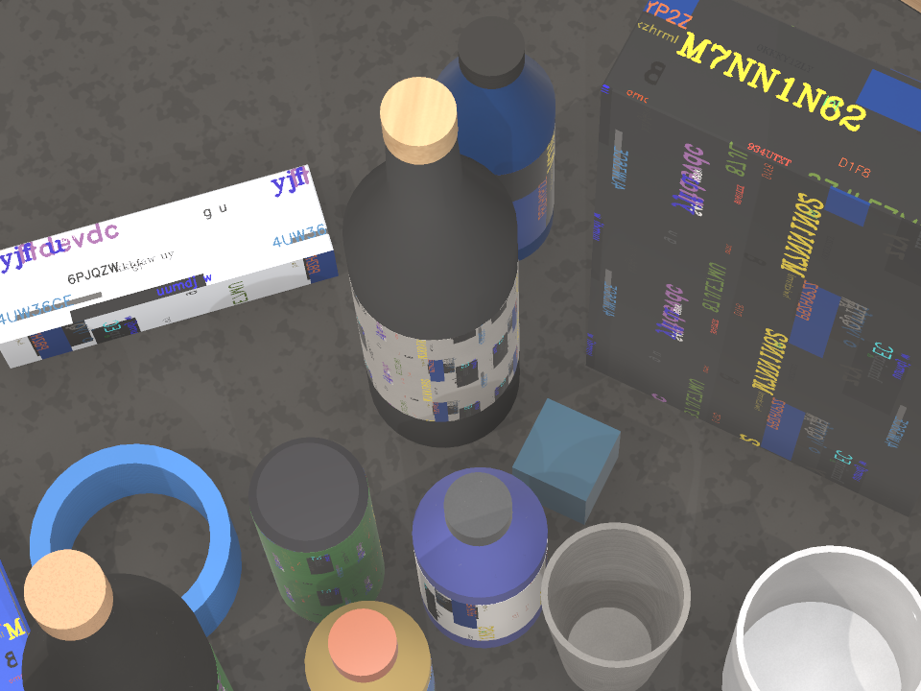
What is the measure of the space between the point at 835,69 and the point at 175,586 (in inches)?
17.48

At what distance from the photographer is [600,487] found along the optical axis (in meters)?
1.218

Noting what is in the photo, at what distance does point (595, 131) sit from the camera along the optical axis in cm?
130.0

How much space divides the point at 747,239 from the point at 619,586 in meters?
0.226

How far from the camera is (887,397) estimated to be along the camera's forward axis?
1099 millimetres

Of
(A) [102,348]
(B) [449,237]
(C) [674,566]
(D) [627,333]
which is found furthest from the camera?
(A) [102,348]

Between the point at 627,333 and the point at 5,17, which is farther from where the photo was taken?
the point at 5,17

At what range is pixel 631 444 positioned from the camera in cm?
123.8

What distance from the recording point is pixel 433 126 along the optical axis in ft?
3.183

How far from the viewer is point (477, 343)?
1118 millimetres

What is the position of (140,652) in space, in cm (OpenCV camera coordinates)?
(-12.5, 11.9, 97.1)

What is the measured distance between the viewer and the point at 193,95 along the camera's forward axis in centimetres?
131.4

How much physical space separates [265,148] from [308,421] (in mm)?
153

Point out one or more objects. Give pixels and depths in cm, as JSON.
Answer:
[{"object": "bottle", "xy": [368, 651], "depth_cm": 108.4}]

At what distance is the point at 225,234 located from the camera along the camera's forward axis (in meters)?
1.246

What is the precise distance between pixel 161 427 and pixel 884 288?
409 mm

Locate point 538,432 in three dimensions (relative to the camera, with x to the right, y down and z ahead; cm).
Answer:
(3.8, 4.2, 120.1)
